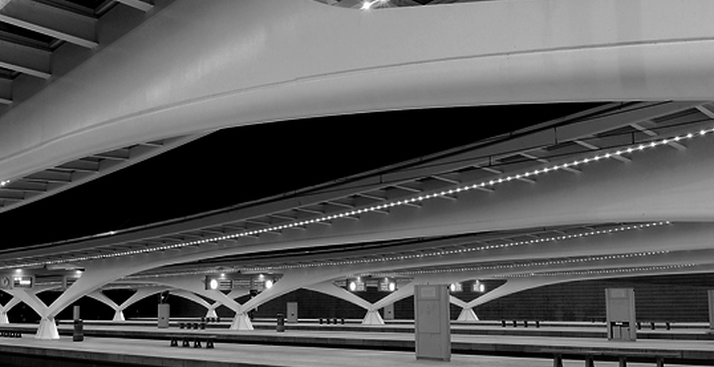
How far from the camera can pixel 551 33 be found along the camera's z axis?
5585mm

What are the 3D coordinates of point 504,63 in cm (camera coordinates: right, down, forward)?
(96, -79, 572)

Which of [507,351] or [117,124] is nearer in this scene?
[117,124]

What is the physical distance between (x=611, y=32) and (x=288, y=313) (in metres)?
60.8

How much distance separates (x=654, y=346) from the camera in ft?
99.7

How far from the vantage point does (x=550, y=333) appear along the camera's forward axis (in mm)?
42390

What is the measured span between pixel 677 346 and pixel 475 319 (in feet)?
109

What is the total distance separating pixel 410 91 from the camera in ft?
20.2

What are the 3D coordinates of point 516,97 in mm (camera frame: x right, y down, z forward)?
(1084, -589, 5994)

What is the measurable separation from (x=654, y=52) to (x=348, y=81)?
6.74 ft

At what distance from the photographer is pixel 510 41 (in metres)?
5.69

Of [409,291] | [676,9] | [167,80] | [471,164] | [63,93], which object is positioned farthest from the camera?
[409,291]

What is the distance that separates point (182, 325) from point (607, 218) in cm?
5302

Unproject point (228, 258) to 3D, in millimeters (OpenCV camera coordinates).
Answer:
(-6209, 3633, 40867)

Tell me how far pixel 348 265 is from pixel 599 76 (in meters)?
40.0

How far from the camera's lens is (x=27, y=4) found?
7.67m

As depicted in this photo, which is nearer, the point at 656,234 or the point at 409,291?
the point at 656,234

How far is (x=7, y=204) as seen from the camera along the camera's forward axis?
18.1m

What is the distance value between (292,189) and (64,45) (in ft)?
28.8

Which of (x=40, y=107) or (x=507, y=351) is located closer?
(x=40, y=107)

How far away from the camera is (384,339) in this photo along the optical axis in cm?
3932

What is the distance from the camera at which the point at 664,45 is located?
531 cm

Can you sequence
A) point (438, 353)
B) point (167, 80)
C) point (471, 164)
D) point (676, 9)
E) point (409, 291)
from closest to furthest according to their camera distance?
point (676, 9)
point (167, 80)
point (471, 164)
point (438, 353)
point (409, 291)
